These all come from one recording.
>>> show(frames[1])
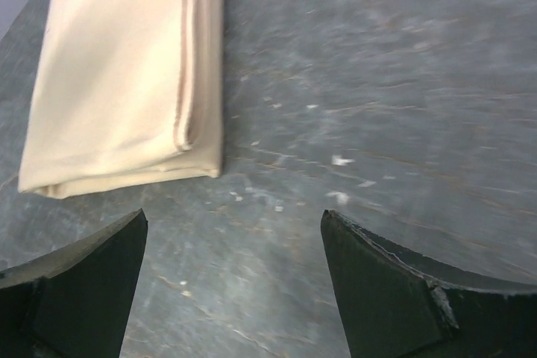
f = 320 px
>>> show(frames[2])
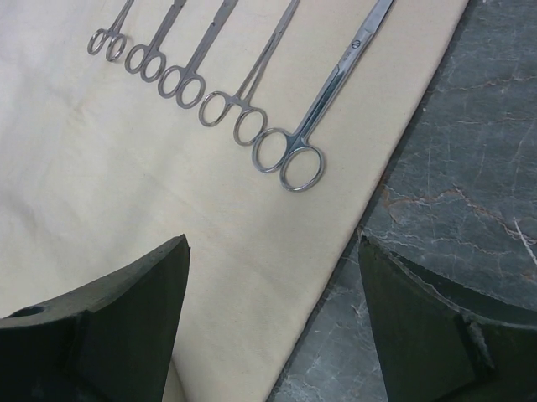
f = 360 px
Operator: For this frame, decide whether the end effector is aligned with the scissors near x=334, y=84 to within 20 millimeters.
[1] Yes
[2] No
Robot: [2]
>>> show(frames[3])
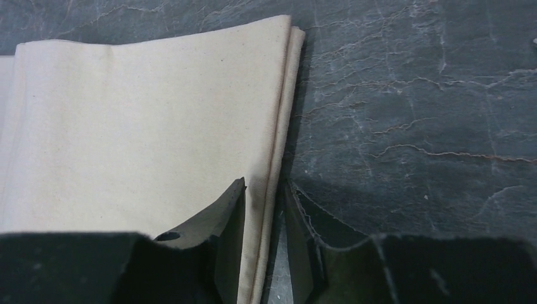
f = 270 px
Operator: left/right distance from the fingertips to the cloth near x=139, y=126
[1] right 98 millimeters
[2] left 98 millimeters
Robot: [2]
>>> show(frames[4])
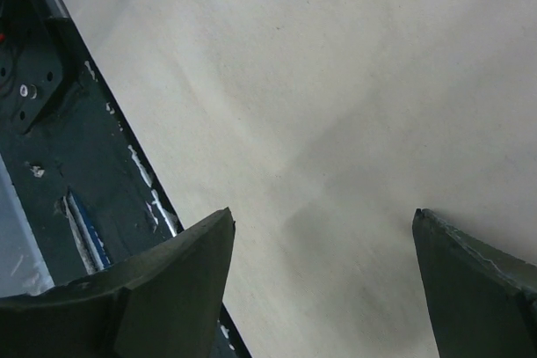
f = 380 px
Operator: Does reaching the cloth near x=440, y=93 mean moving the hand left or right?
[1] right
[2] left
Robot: [1]
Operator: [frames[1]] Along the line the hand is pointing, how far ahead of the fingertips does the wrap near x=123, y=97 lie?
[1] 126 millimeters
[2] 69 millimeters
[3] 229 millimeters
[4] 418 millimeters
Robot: [1]
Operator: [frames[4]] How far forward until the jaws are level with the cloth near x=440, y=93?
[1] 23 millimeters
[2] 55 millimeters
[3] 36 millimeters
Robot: [3]
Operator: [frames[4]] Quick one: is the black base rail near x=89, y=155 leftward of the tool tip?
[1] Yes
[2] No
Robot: [1]
